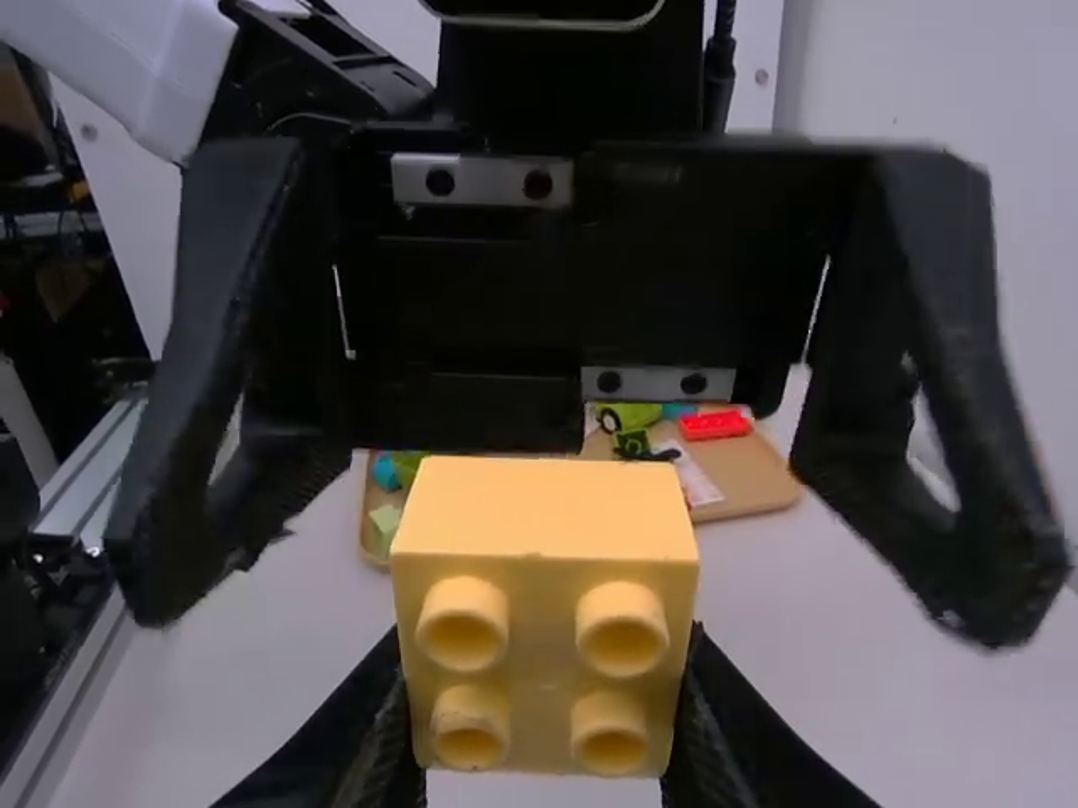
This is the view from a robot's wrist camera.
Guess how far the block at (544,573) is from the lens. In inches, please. 2.6 inches
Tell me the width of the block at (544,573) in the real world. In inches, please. 1.2 inches
